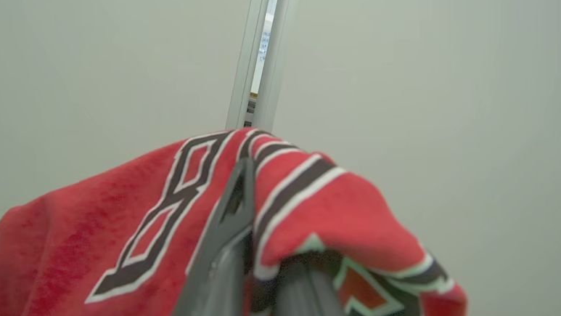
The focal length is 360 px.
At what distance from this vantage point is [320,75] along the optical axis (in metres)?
0.624

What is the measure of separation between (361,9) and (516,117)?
1.409 feet

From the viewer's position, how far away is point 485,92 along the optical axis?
743mm

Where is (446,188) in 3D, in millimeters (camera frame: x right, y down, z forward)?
(336, 62, 738)

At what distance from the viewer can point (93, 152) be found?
0.518 m

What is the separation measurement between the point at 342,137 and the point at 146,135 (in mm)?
337

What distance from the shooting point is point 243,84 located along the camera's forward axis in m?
0.589

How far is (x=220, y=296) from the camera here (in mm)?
62

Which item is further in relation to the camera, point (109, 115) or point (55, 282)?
point (109, 115)

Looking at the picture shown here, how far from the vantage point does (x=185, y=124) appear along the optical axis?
562 millimetres

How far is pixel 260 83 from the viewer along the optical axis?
0.604 meters

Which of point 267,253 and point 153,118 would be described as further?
point 153,118

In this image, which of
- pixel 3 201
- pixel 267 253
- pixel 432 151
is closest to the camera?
pixel 267 253

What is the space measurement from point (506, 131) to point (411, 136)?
0.797 feet

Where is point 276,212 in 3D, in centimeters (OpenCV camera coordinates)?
(-0.1, 1.1, 7.1)

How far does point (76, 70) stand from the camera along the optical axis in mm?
499

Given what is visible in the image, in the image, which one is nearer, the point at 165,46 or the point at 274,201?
the point at 274,201

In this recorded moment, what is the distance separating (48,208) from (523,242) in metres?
0.964

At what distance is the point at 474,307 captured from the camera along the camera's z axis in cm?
78.0

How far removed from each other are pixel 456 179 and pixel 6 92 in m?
0.802

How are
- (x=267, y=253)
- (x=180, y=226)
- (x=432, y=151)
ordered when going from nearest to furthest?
(x=267, y=253)
(x=180, y=226)
(x=432, y=151)

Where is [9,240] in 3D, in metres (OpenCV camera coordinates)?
(-0.107, 0.032, 0.133)

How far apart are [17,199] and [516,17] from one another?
3.212 feet
